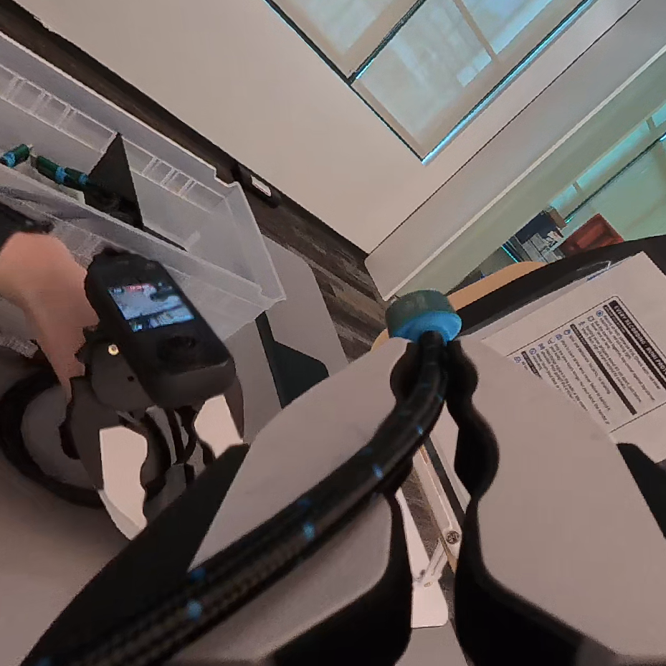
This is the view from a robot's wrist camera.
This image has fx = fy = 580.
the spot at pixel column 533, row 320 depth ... 583mm
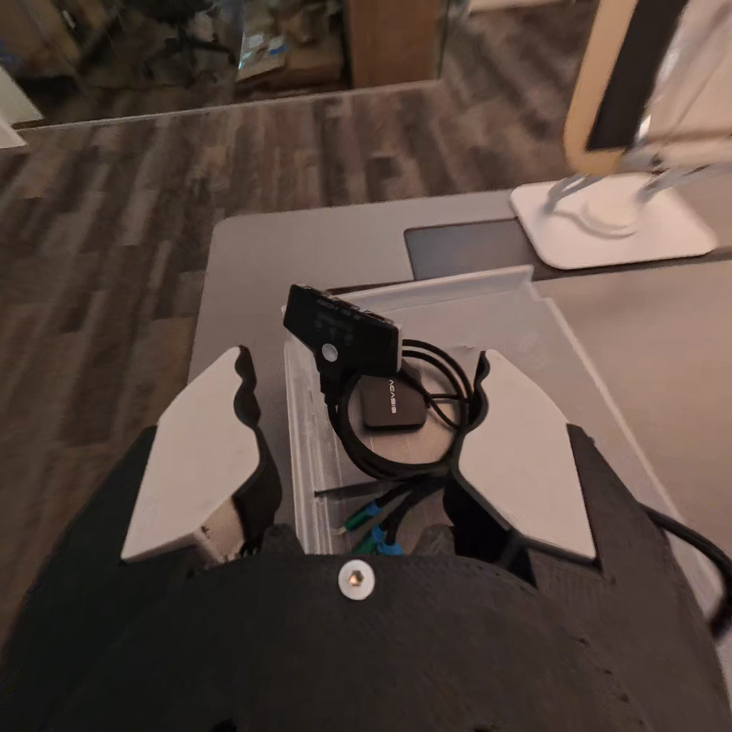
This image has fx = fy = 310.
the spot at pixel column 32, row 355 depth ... 1228mm
